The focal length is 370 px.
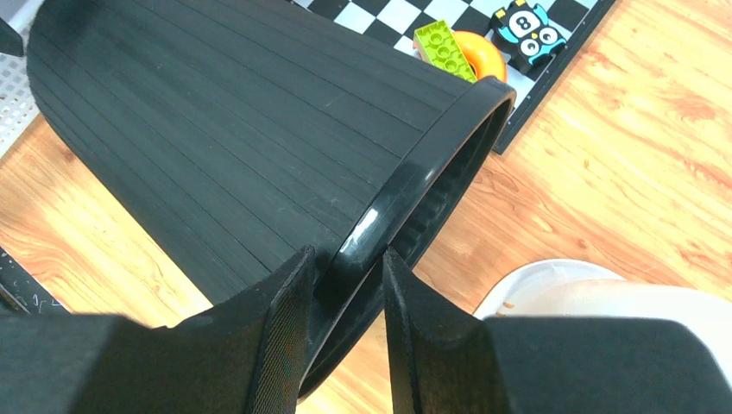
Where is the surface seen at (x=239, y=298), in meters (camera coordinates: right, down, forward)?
(-0.030, 0.023, 0.092)

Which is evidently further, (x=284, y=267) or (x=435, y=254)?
(x=435, y=254)

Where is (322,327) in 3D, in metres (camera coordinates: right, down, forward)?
(-0.014, 0.044, 0.133)

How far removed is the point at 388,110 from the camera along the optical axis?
156 mm

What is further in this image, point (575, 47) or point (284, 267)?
point (575, 47)

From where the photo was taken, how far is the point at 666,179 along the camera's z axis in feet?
1.223

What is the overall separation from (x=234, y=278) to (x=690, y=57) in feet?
1.673

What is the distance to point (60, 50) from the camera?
0.223 meters

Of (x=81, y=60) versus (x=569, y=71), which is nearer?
(x=81, y=60)

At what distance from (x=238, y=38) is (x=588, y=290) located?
0.292m

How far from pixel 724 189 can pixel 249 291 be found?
478mm

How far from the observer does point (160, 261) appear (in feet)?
1.245

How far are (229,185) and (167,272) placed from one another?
26.4 centimetres

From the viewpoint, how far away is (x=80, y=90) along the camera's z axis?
21.3 cm

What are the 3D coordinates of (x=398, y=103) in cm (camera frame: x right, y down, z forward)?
(1.5, -4.3, 15.7)

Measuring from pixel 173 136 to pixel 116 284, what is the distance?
276 millimetres

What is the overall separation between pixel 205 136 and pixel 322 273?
0.091m

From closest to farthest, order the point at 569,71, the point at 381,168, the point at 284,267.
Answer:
1. the point at 284,267
2. the point at 381,168
3. the point at 569,71

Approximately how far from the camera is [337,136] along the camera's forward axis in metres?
0.158

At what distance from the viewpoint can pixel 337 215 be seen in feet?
0.488

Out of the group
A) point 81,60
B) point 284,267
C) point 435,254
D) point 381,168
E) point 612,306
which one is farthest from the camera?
point 435,254

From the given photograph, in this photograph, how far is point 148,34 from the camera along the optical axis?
0.201 m

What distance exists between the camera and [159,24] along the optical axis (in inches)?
7.89

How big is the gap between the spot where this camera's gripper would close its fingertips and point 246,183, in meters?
0.056

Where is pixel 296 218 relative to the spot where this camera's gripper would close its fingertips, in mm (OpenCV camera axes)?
(-21, -14, 4)

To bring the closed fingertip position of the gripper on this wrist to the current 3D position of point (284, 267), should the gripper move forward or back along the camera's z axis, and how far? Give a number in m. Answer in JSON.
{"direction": "back", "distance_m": 0.033}

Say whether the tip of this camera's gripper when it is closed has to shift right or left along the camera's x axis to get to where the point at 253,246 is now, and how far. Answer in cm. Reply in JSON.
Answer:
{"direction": "left", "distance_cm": 4.1}
